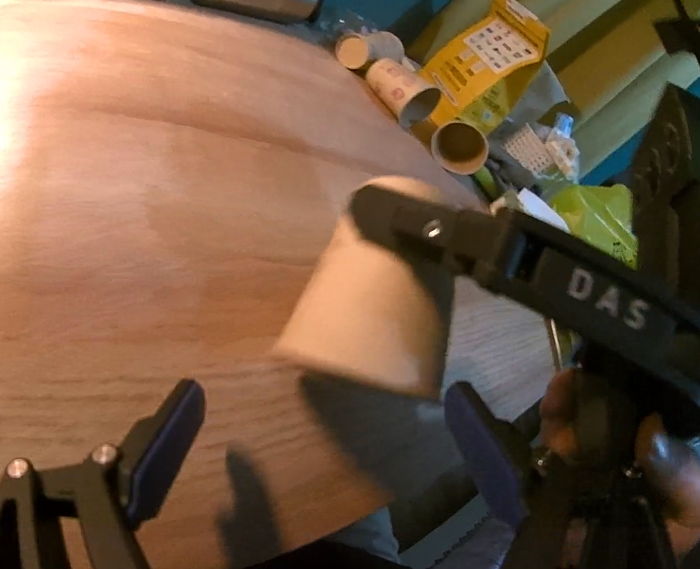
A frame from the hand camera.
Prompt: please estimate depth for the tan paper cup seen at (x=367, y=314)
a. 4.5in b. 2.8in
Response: a.

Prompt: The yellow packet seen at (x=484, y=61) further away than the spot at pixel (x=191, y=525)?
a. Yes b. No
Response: a.

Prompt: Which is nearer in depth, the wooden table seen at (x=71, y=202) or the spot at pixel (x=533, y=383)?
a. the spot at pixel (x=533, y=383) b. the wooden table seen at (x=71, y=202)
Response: b.

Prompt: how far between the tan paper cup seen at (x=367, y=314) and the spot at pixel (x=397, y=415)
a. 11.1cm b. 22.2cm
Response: a.

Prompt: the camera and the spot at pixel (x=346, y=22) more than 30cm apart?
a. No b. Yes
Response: b.

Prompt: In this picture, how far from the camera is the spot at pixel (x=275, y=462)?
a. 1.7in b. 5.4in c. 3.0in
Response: b.

